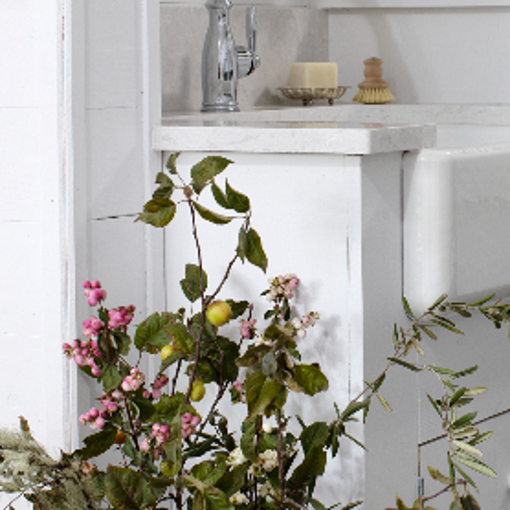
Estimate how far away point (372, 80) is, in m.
2.04
